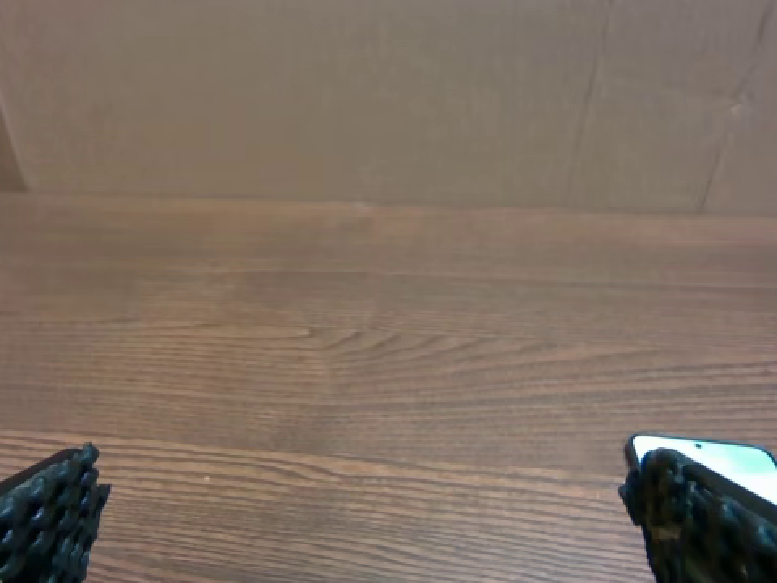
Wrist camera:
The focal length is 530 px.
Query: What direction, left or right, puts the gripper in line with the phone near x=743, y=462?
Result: Right
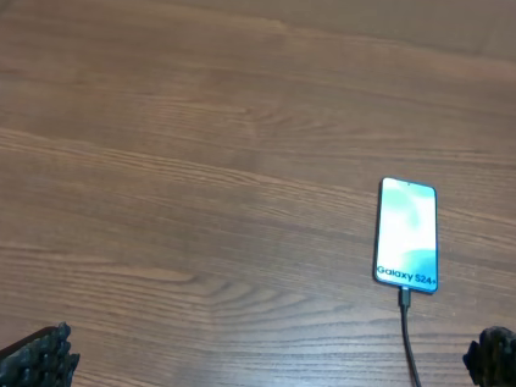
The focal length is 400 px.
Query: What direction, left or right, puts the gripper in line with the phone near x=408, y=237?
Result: Right
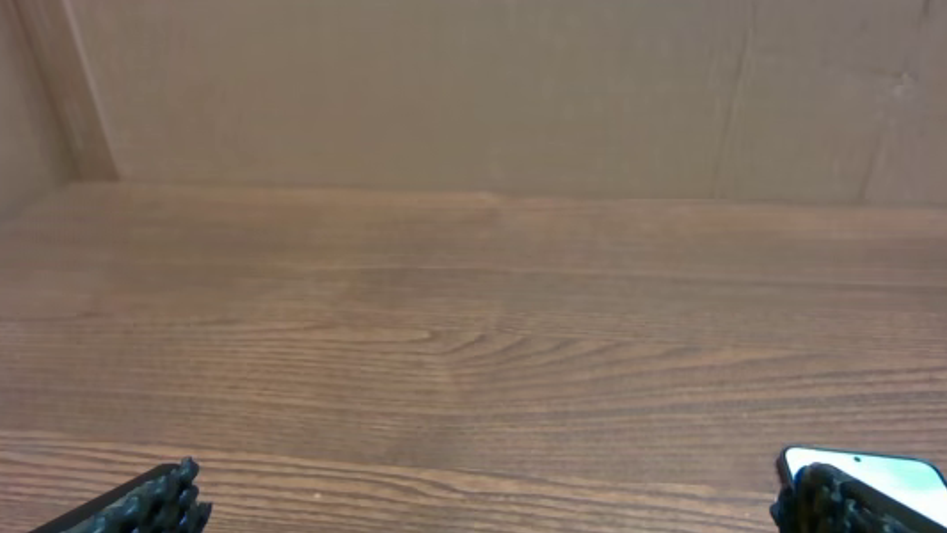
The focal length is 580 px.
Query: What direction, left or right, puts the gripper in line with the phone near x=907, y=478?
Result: Right
